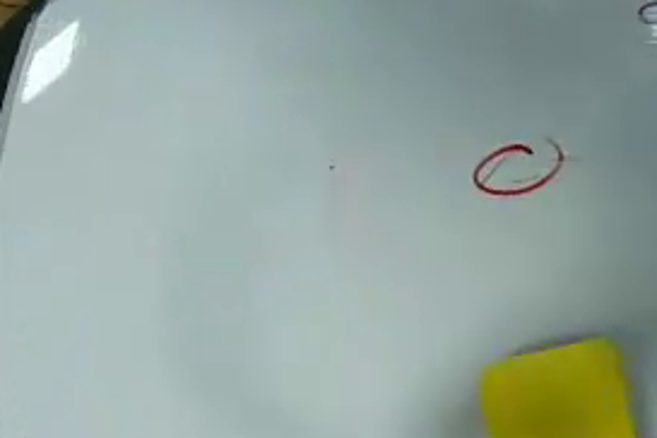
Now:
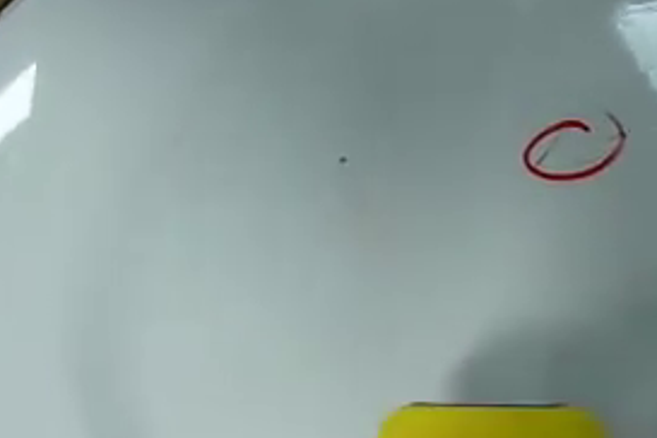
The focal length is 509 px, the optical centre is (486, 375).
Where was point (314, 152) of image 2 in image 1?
[309, 159]
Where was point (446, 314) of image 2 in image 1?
[397, 301]
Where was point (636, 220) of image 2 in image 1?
[564, 236]
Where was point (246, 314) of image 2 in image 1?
[244, 286]
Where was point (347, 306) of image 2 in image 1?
[322, 288]
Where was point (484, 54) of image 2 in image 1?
[457, 82]
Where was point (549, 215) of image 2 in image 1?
[490, 227]
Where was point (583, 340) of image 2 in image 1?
[504, 332]
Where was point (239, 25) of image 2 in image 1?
[260, 38]
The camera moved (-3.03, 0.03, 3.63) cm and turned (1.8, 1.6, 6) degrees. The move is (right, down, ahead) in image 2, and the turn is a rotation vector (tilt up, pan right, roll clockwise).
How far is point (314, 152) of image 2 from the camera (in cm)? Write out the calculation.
In image 1: (309, 159)
Lens distortion: too large to triangulate
Depth by eye ≈ 16.1 cm
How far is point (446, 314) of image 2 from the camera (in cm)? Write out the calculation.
In image 1: (397, 301)
Lens distortion: small
Without the rotation = (397, 301) rotated by (-1.8, -1.6, -6) degrees = (376, 327)
Disparity in x = 376 − 446 = -70 px
Pixels from centre = 376 − 486 = -110 px
Depth = (focal length × move right − pixels from centre × move ahead) ÷ disparity = (509 × (-3.03) − (-110) × 3.63) ÷ (-70) = (-1542.27 − (-399.3)) ÷ (-70) = -1142.97 ÷ (-70) = 16.3 cm
